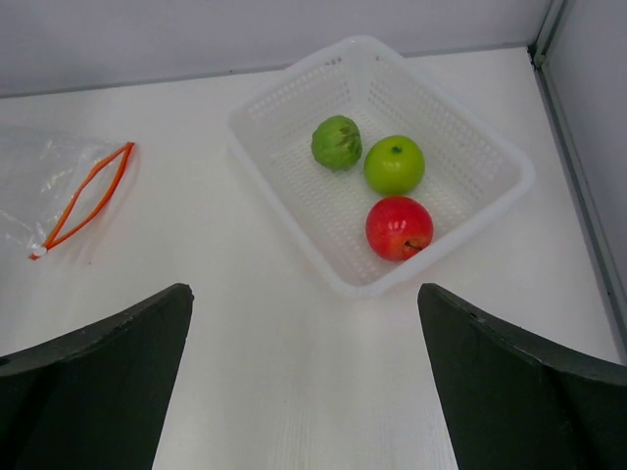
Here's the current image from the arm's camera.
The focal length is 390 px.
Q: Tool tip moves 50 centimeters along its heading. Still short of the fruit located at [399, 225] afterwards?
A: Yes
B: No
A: B
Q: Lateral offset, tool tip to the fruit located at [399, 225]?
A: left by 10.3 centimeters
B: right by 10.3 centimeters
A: B
